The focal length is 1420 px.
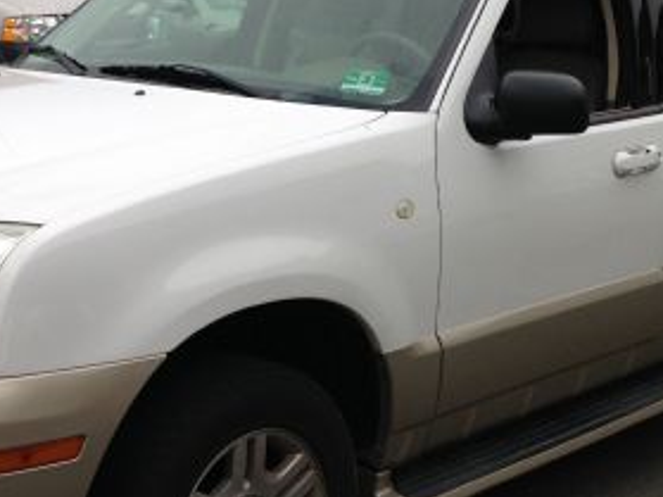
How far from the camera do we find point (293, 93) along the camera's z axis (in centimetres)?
374

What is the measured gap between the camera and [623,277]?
4.26 m

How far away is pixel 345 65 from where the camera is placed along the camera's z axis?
382 centimetres

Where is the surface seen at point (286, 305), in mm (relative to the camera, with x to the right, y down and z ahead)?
(-104, 131, 3275)

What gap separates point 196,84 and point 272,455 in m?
1.12

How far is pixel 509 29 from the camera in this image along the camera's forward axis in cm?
395

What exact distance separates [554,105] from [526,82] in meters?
0.09

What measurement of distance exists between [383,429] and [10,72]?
163 cm

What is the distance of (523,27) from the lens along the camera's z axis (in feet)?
13.2

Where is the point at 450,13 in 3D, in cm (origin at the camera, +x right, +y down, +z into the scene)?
(32, -64, 385)

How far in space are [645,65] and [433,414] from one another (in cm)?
142

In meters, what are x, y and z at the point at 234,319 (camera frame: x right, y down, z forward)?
(-0.22, 0.16, 3.19)

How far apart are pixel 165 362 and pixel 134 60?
1386 millimetres

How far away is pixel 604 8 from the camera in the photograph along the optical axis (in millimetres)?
4352

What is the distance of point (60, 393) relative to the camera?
2736 mm

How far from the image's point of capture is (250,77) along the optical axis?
3.86 meters

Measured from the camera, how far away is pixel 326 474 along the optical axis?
3349 millimetres

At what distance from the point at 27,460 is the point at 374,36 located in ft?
5.54
